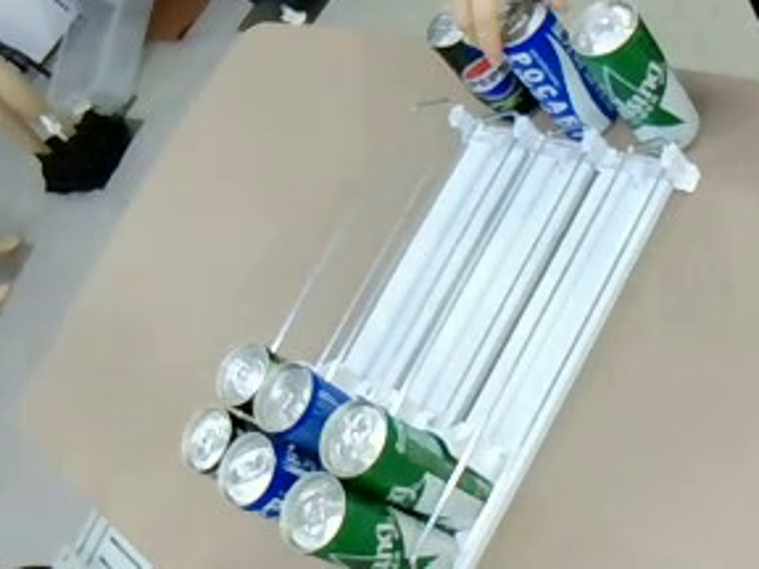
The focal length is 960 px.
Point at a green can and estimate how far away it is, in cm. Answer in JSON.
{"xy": [615, 43], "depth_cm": 63.3}
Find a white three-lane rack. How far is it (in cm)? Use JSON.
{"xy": [475, 317], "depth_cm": 75.7}
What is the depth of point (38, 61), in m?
3.346
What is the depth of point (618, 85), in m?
0.664
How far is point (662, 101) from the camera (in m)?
0.677
